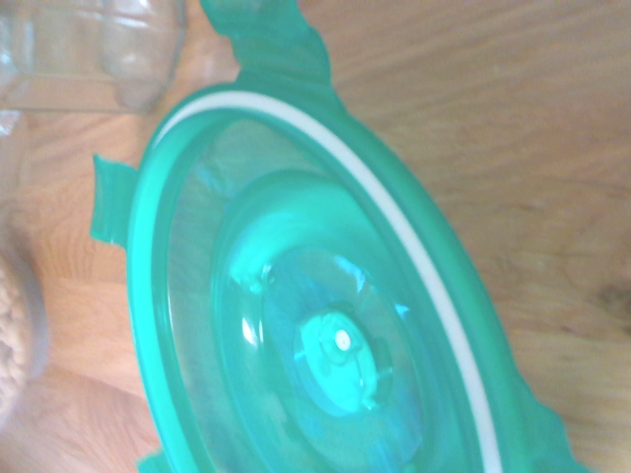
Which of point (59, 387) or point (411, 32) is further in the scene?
point (59, 387)

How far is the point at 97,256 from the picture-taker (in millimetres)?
274

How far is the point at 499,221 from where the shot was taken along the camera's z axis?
0.13m

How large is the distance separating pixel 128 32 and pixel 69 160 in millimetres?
100

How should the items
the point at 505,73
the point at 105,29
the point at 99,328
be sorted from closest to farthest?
the point at 505,73
the point at 105,29
the point at 99,328

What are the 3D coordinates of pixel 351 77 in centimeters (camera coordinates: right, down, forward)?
(0.9, -4.0, 15.5)

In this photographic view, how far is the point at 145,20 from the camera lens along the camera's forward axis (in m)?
0.20

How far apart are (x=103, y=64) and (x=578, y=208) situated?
6.28 inches

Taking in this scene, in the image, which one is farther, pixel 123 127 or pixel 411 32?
pixel 123 127

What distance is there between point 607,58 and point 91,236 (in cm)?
22.9

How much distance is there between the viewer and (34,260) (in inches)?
12.70

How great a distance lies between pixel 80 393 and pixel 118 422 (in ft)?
0.12

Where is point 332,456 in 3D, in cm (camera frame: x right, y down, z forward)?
(0.5, 6.9, 18.4)

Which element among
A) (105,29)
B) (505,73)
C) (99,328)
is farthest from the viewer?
(99,328)

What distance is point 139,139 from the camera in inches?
9.26

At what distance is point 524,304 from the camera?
0.13 m

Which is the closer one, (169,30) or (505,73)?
(505,73)

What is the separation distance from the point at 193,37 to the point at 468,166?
114 mm

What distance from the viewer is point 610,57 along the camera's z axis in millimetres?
113

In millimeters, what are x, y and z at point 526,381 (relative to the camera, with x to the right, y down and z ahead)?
(46, 33, 133)

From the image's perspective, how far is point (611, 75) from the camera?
0.371 feet

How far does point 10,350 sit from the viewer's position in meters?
0.30

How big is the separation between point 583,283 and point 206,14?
14.2 centimetres
